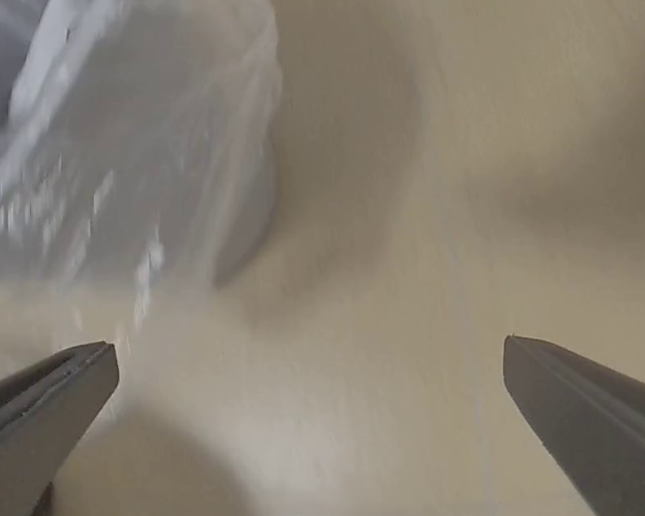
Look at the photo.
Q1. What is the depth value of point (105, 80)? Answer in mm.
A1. 113 mm.

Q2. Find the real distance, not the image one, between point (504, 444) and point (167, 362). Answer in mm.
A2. 260 mm.

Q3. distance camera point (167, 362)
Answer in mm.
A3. 343 mm.

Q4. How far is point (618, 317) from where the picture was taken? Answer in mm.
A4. 270 mm.

